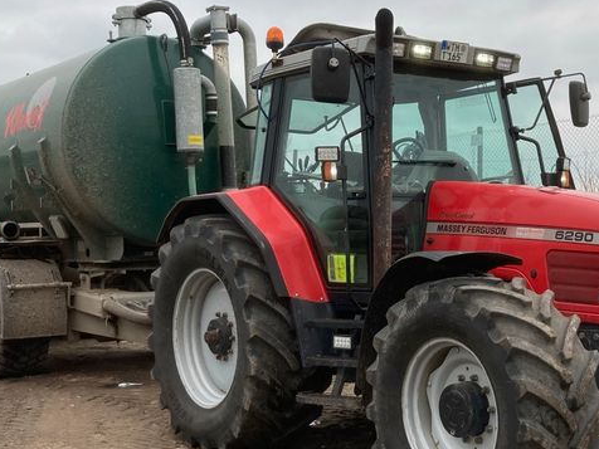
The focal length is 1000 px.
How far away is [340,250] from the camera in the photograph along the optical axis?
577 cm

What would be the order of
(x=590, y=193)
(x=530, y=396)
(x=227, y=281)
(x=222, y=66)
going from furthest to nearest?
1. (x=222, y=66)
2. (x=227, y=281)
3. (x=590, y=193)
4. (x=530, y=396)

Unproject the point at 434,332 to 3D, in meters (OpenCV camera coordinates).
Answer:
(0.63, 0.50, 4.61)

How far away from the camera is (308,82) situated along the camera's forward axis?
6.15 meters

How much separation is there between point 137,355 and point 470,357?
701cm

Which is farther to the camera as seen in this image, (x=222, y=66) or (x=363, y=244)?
(x=222, y=66)

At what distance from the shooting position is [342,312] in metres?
5.87

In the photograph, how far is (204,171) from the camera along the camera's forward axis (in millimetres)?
9253

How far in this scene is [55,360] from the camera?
10.9 meters

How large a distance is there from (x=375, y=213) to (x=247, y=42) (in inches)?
160

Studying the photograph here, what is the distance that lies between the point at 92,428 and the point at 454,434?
3.53 meters

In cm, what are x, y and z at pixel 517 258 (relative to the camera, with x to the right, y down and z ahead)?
(107, 16, 487)

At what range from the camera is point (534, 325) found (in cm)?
418

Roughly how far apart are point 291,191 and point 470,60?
1332 millimetres

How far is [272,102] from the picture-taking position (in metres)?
6.33

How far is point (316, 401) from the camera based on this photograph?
18.9 feet

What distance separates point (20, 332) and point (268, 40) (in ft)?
13.8

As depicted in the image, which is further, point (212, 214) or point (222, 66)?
point (222, 66)

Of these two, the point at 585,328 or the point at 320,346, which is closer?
the point at 585,328

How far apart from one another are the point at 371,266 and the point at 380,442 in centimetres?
113

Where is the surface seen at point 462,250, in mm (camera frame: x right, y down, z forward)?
(834, 134, 5099)

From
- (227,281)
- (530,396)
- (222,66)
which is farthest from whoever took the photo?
(222,66)

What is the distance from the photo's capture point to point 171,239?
6824 mm
